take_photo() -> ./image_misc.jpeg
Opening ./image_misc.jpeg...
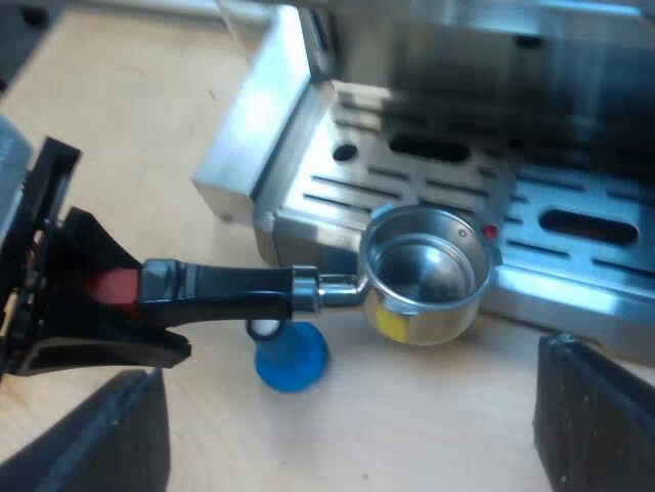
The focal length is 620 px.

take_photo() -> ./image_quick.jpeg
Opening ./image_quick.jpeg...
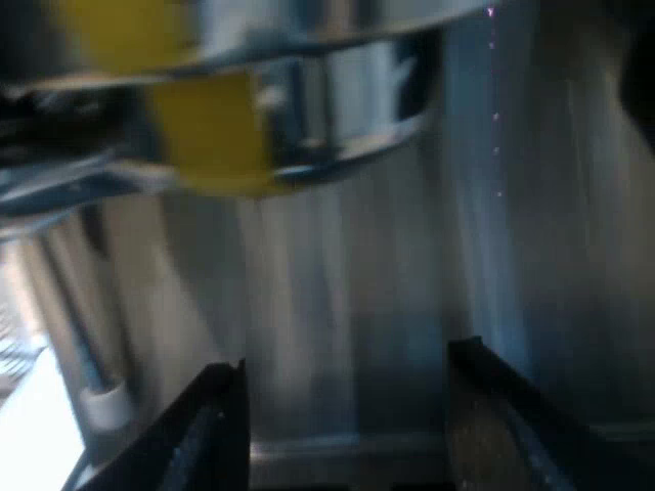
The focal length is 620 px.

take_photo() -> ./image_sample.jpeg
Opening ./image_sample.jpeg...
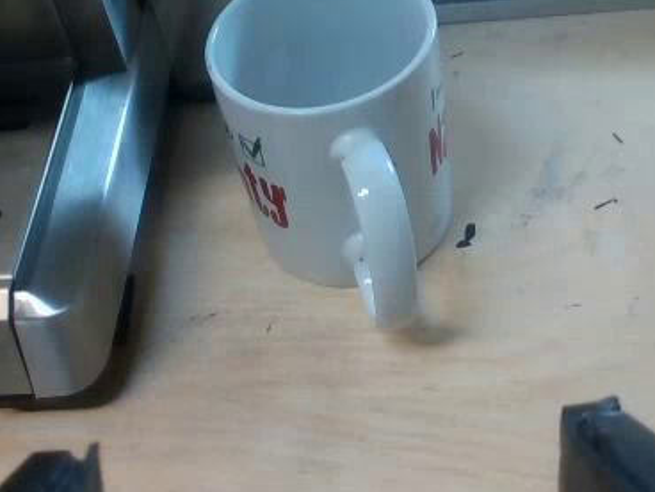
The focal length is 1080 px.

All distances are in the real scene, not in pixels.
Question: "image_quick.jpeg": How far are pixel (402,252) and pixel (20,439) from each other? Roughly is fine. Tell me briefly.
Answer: Around 171 millimetres, point to point.

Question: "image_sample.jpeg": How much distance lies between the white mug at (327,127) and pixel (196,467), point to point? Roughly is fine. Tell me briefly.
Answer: 127 millimetres

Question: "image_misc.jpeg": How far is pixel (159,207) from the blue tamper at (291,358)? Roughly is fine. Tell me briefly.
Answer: Around 197 millimetres.

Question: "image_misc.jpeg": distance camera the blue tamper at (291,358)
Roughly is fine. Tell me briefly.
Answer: About 398 millimetres.

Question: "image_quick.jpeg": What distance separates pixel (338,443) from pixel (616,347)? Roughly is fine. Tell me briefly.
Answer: Estimated: 95 millimetres.

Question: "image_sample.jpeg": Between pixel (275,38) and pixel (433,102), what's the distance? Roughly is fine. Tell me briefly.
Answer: It's about 69 millimetres.

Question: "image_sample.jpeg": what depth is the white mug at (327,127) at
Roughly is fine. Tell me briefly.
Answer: Somewhere near 358 millimetres.

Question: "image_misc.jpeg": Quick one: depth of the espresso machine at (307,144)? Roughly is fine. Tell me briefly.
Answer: I'd estimate 446 millimetres.

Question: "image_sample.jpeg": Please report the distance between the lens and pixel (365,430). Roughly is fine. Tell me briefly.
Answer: It's 381 millimetres away.

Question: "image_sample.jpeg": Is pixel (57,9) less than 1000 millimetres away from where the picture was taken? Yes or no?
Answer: Yes

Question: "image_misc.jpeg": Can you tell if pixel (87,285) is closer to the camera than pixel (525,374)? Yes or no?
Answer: Yes

